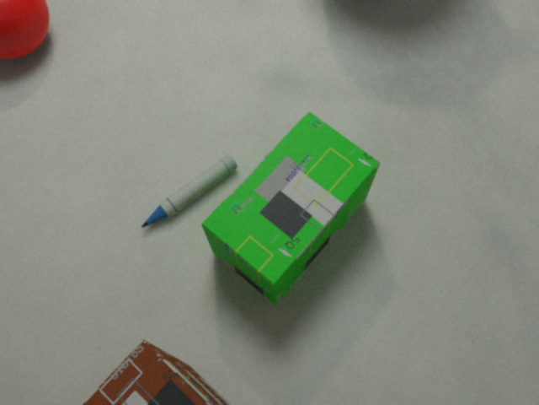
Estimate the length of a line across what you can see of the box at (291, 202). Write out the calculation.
Physical span ≈ 13.6 cm
Edges: (233, 270), (346, 138)
Span in pixels = √((346 - 233)² + (270 - 138)²) = 174 px
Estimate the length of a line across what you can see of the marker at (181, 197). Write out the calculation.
Physical span ≈ 9.8 cm
Edges: (141, 227), (233, 160)
Span in pixels = √((233 - 141)² + (227 - 160)²) = 114 px
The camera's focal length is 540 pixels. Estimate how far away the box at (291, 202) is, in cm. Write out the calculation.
Depth = focal length × physical span / span in pixels = 540 × 13.6 / 174 = 42.2 cm
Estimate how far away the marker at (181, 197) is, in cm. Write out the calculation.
Depth = focal length × physical span / span in pixels = 540 × 9.8 / 114 = 46.4 cm
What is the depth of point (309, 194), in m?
0.394
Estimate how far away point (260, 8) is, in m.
0.555
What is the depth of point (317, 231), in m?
0.384
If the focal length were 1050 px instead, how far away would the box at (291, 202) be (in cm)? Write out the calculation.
Depth = focal length × physical span / span in pixels = 1050 × 13.6 / 174 = 82.1 cm
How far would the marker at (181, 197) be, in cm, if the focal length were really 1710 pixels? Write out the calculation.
Depth = focal length × physical span / span in pixels = 1710 × 9.8 / 114 = 147.0 cm
